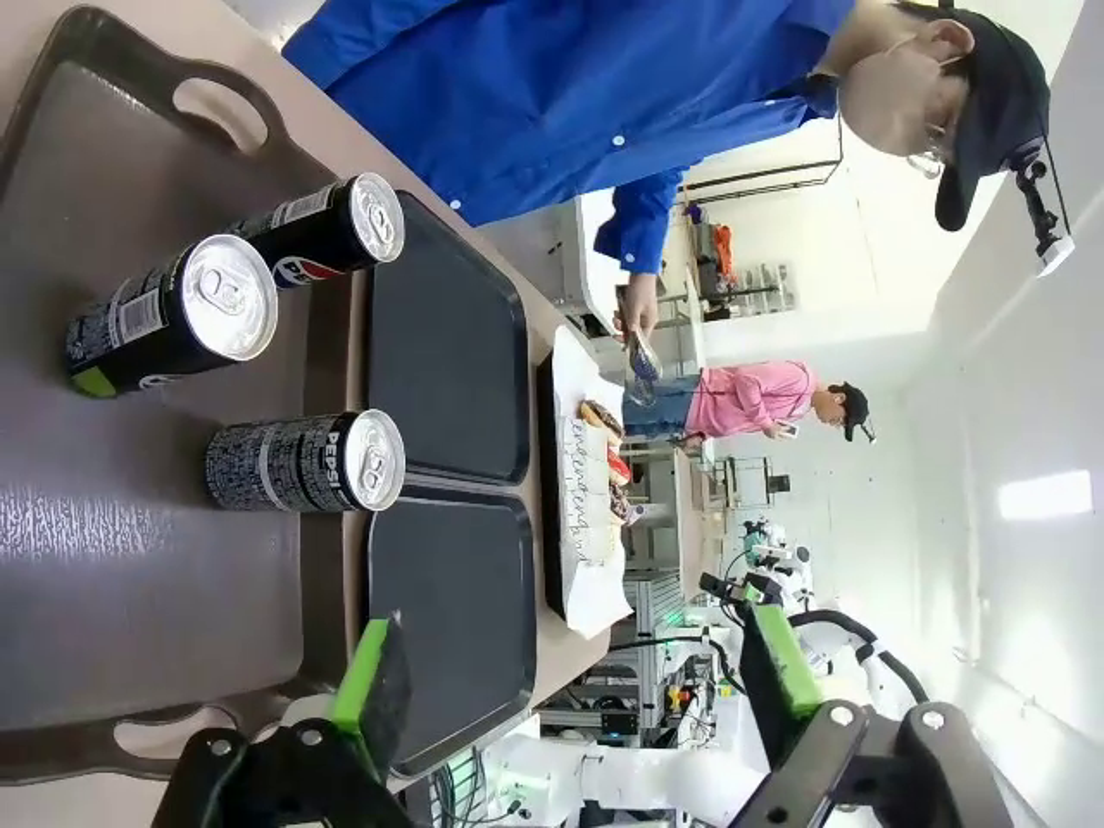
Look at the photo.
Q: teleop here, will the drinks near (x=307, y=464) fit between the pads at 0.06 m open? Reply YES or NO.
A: YES.
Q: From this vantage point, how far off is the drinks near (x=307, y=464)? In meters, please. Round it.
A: ~0.29 m.
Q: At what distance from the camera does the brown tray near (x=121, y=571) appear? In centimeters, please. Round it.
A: ~27 cm.
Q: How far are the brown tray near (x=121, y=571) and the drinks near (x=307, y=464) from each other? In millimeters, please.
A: ~122 mm.
